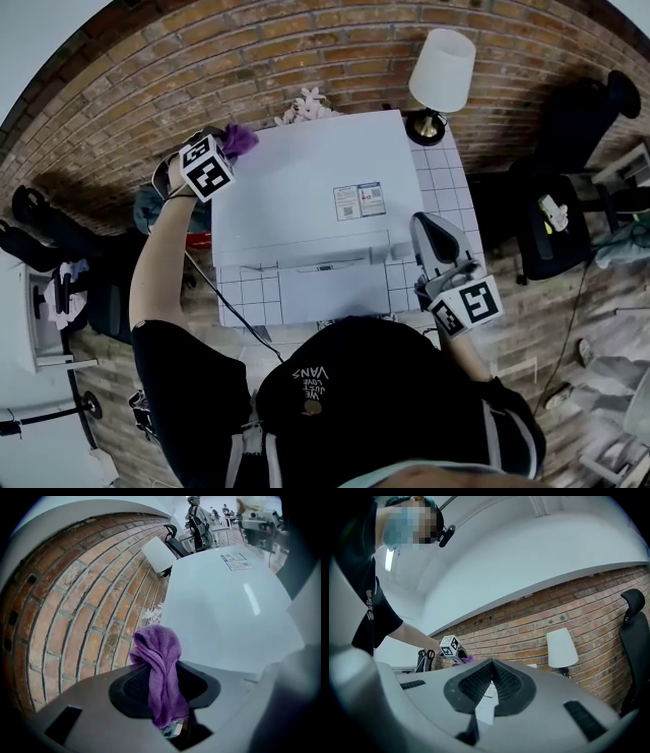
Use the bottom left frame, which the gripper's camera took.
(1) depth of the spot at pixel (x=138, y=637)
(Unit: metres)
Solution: The depth of the spot at pixel (x=138, y=637) is 0.093 metres.
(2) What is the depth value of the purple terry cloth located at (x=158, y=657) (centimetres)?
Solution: Looking through the camera, the purple terry cloth located at (x=158, y=657) is about 8.7 centimetres away.
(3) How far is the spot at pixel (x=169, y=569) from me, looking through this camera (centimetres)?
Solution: Along the camera's viewing axis, the spot at pixel (x=169, y=569) is 44.5 centimetres out.
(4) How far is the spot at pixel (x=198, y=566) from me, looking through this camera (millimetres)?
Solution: Looking through the camera, the spot at pixel (x=198, y=566) is about 176 millimetres away.
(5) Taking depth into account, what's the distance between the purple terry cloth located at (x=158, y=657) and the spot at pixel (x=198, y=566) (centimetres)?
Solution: Measured in 3D, the distance from the purple terry cloth located at (x=158, y=657) to the spot at pixel (x=198, y=566) is 25.0 centimetres.
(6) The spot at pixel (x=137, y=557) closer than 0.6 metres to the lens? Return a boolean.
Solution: True
